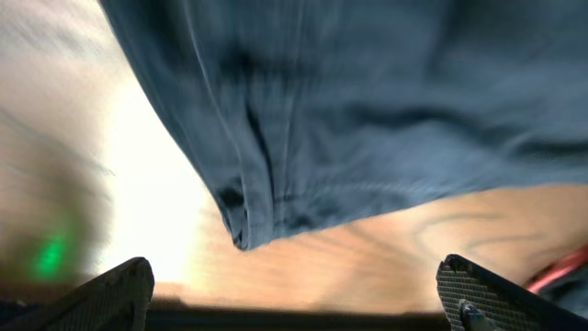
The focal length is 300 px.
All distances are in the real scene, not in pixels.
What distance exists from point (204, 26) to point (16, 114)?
8.1 centimetres

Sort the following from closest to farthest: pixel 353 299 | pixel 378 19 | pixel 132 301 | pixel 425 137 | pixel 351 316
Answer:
pixel 132 301 → pixel 378 19 → pixel 425 137 → pixel 353 299 → pixel 351 316

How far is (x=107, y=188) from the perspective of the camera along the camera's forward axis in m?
0.148

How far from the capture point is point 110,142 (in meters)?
0.131

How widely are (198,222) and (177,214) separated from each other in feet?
0.048

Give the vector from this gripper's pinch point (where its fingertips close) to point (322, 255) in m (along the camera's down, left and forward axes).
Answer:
(0.038, -0.022, 0.146)

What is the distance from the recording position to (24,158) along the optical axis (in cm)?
12.7

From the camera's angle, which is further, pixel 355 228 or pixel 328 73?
pixel 355 228

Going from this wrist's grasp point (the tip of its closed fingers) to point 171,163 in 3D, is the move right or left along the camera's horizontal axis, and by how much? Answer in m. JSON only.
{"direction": "left", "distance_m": 0.060}

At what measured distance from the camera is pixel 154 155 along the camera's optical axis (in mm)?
140

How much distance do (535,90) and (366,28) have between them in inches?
4.64

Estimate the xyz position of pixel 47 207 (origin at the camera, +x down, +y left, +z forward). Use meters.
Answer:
(0.020, 0.124, 0.147)

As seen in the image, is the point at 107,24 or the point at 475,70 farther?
the point at 475,70

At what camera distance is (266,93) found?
13.1 cm

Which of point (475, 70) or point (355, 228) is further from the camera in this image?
point (355, 228)

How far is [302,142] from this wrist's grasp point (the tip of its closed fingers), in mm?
76

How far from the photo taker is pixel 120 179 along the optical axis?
0.146 m

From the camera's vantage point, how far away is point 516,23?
135 millimetres

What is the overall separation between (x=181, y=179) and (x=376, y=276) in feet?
0.731

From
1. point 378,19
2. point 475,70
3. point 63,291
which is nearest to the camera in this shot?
point 378,19

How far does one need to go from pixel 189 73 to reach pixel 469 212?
24.2 cm

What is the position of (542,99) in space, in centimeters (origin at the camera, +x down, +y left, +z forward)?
(-3.9, -14.5, 17.4)

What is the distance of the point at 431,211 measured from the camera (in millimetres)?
233

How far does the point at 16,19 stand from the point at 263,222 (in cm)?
14.5

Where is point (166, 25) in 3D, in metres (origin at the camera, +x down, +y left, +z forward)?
(-0.050, 0.046, 0.104)

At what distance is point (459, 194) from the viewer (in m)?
0.226

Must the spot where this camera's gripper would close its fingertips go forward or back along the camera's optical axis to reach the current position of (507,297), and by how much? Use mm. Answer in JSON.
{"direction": "back", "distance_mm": 29}
